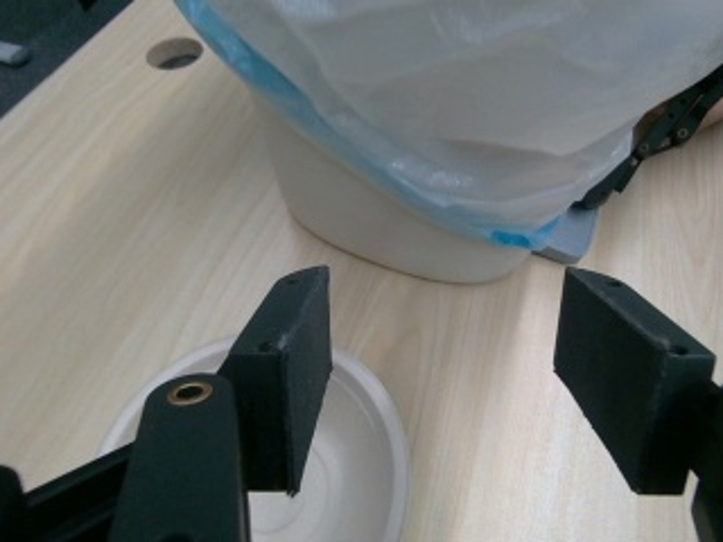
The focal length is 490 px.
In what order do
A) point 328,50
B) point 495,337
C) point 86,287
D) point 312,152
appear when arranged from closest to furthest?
point 328,50
point 312,152
point 495,337
point 86,287

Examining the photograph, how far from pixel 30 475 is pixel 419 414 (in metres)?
0.198

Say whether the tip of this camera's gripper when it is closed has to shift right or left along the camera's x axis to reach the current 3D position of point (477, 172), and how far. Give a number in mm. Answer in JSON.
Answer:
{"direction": "right", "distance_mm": 30}

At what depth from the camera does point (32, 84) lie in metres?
1.545

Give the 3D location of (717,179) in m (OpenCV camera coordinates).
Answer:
(0.267, -0.069, 0.344)

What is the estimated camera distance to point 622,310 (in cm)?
8.0

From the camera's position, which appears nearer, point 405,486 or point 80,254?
point 405,486

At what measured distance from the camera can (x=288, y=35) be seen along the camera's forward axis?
16.4cm

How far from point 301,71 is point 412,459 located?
19.0 cm

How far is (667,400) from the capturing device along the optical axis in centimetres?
6.9

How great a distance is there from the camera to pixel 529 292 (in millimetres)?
301

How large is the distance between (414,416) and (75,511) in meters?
0.214

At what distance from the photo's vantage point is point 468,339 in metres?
0.286

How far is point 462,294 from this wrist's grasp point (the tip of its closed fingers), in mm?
195

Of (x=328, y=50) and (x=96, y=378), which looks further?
(x=96, y=378)

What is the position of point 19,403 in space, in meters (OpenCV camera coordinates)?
(-0.184, 0.072, 0.280)

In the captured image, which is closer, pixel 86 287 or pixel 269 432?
pixel 269 432

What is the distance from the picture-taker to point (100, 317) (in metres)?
0.308

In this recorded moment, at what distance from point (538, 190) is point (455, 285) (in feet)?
0.344

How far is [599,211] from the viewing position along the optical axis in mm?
334

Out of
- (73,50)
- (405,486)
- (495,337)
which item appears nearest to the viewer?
(405,486)

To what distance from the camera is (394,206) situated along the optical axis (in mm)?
249

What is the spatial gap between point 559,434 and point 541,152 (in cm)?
15.4

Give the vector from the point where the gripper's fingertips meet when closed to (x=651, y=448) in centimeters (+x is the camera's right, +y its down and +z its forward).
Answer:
(2.5, 2.0, -4.1)

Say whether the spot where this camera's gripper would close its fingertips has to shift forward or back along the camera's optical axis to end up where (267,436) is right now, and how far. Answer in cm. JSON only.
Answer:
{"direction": "back", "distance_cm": 3.7}

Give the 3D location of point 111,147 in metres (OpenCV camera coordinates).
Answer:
(-0.189, -0.094, 0.390)

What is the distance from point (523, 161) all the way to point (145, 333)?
0.766 ft
